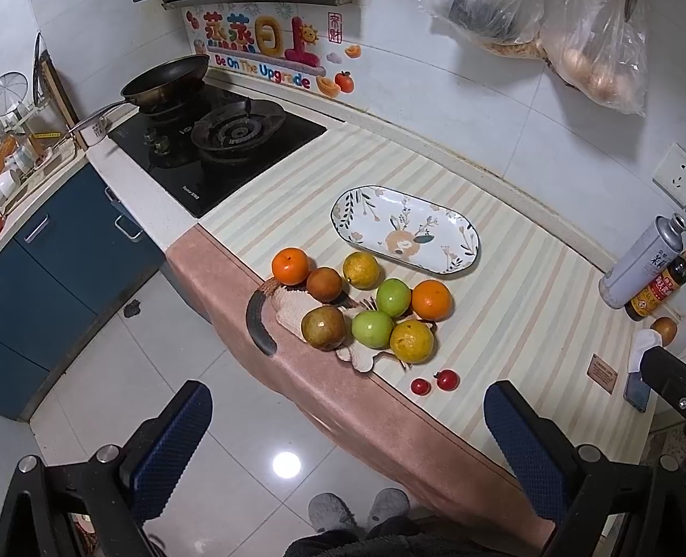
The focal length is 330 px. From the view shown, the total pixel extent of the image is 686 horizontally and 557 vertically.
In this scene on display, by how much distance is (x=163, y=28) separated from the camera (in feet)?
2.82

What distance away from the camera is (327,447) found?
43.88 inches

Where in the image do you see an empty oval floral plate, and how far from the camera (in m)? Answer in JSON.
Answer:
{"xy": [405, 236], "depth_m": 0.605}

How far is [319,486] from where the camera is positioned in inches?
40.74

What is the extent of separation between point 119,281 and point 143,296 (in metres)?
0.16

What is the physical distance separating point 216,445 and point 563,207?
4.417 ft

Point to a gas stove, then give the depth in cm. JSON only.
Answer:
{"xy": [219, 145], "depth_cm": 74.6}

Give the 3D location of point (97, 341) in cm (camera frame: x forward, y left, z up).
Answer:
(130.2, 122.0, -30.4)

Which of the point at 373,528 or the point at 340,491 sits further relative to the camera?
the point at 340,491

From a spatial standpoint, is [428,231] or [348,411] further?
[428,231]

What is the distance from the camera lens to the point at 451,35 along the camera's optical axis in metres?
0.48

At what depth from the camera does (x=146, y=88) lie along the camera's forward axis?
875 millimetres

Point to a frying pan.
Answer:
[164,83]

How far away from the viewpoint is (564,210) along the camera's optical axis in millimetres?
577

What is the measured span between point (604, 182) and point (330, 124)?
0.67m

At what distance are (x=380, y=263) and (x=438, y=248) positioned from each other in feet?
0.37

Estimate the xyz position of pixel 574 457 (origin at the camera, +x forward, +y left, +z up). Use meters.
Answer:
(0.064, -0.062, -0.048)

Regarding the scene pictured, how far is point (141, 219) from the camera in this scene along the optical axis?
0.66 metres

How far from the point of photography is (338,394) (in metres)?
0.46

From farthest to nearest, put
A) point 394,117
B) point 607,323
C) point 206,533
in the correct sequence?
point 206,533 > point 394,117 > point 607,323
